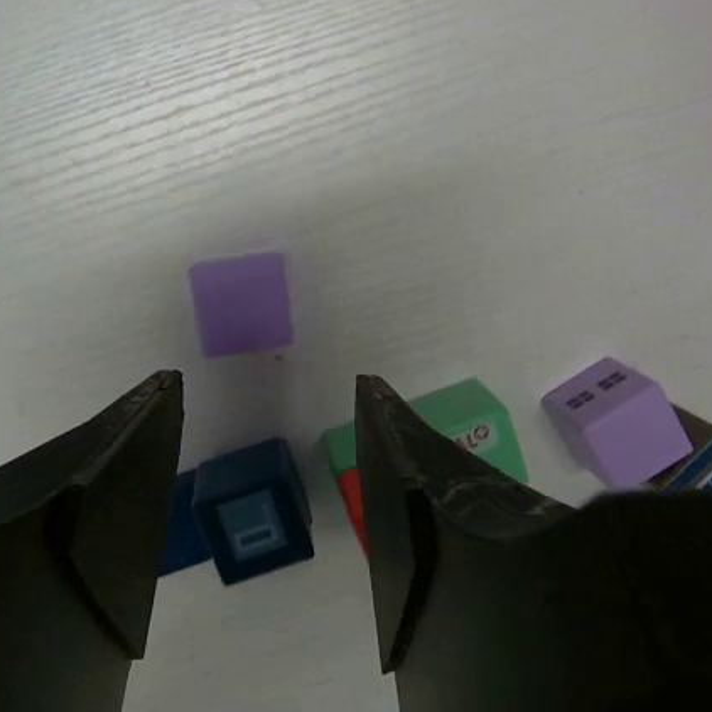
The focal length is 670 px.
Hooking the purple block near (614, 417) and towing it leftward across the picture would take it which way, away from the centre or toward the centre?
toward the centre
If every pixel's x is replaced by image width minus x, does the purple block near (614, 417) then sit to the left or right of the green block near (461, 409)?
left
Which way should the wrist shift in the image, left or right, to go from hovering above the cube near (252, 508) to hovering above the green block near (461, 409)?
right
